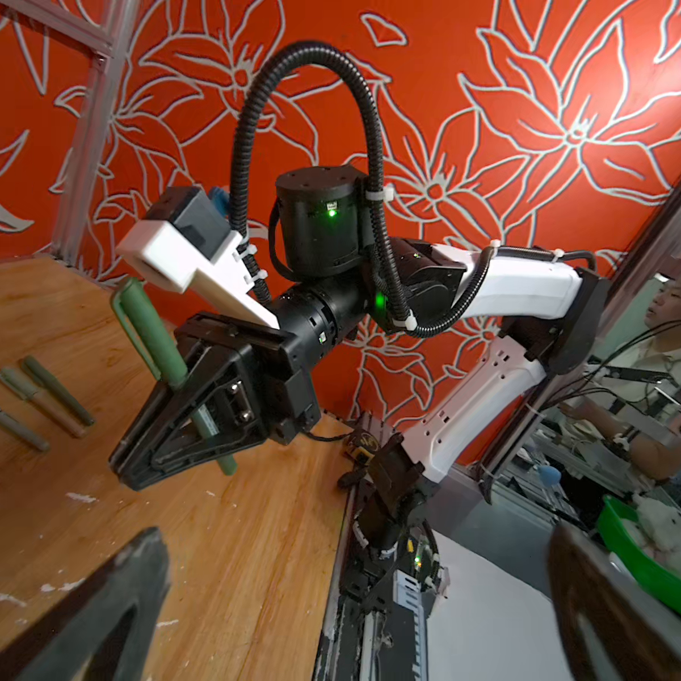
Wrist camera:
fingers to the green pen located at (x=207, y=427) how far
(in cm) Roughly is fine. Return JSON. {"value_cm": 15}
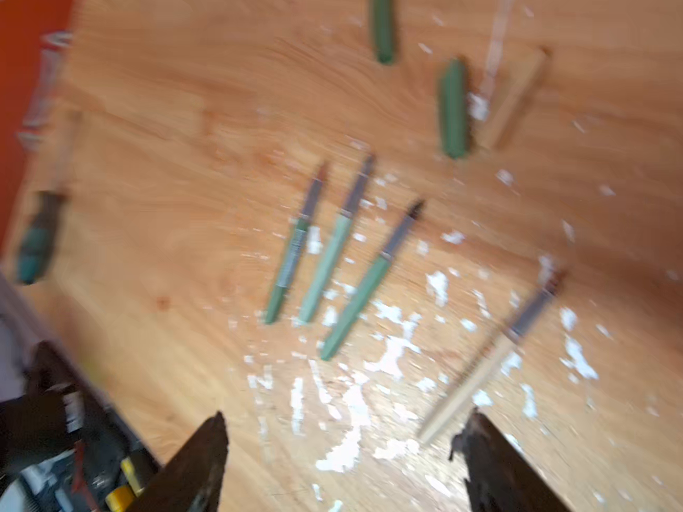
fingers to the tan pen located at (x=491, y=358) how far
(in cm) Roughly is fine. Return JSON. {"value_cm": 14}
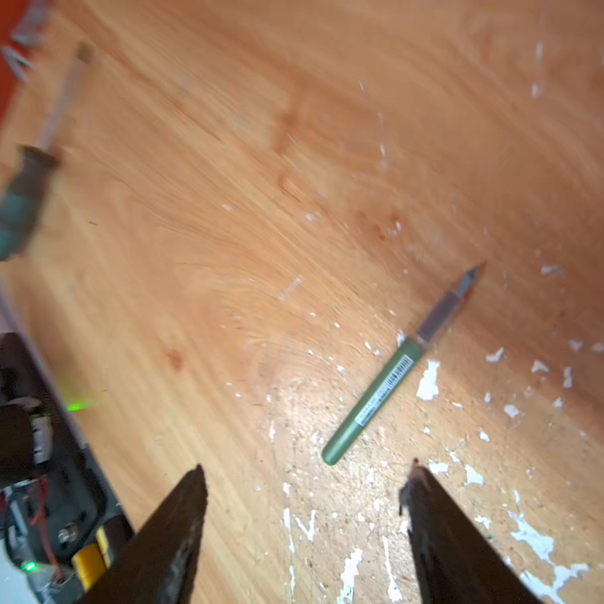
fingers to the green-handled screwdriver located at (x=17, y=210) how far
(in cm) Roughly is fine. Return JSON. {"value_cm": 37}
